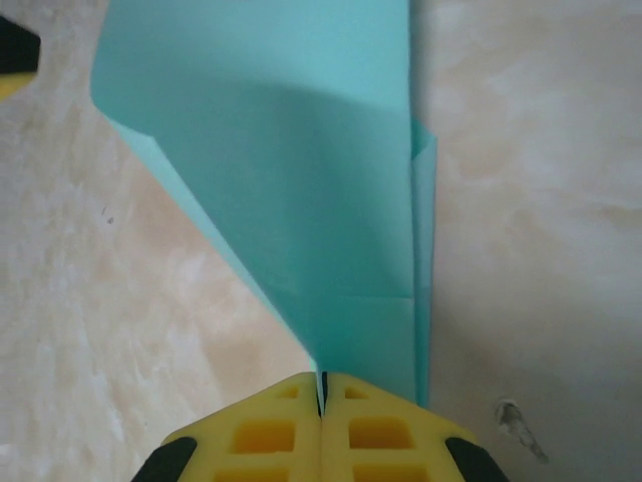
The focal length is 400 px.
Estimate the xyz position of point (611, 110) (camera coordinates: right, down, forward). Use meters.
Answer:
(0.057, -0.026, 0.077)

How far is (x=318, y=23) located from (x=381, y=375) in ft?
0.34

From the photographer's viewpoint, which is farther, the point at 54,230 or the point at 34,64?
the point at 54,230

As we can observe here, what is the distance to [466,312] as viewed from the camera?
86mm

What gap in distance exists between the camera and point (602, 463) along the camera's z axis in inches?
2.68

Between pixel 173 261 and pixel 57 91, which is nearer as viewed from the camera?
pixel 173 261

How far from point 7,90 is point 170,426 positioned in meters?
0.12

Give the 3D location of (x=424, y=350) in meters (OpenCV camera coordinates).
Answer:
(0.024, 0.024, 0.089)

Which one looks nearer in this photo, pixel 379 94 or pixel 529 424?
pixel 529 424

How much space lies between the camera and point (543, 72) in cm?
8.6

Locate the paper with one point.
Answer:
(291, 181)

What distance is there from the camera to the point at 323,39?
0.12 metres

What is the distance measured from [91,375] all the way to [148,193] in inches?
3.26

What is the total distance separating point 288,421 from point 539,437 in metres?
0.05

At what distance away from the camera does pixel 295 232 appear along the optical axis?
0.364 ft

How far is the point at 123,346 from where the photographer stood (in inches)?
6.27

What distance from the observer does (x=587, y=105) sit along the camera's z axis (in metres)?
0.08

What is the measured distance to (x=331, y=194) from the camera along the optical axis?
108mm
